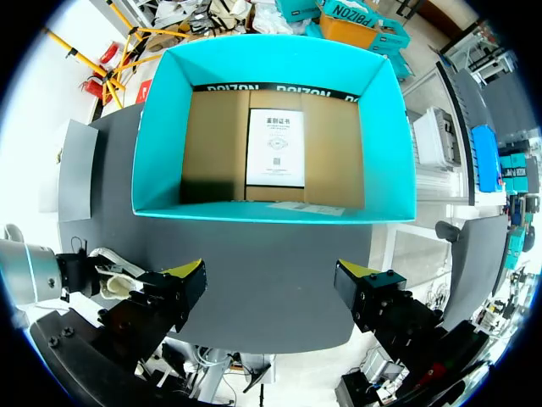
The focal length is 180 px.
In reality, the white card at column 275, row 160 is 11.1 cm wide.
The teal box at column 187, row 71 has a depth from the camera of 26.2 cm.
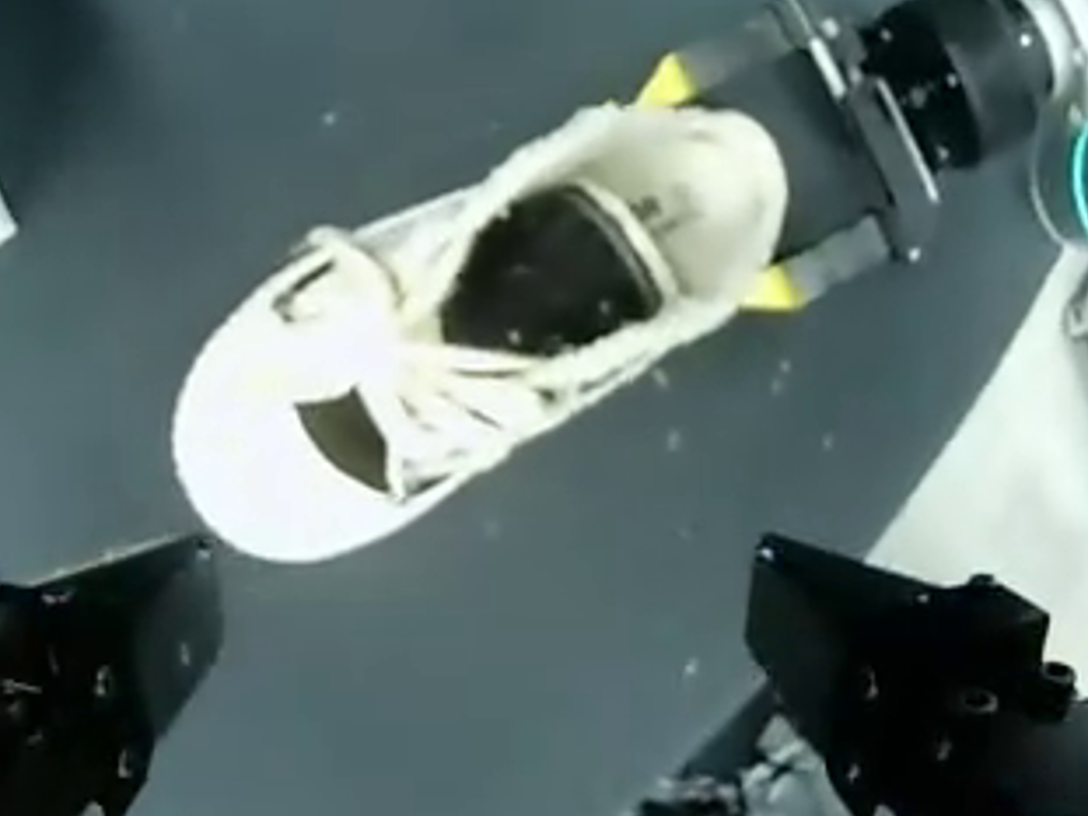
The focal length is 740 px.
In reality, the shoe at column 428, row 341 is 7.5 cm wide.
The shoe at column 428, row 341 has a depth from the camera of 21.2 cm.
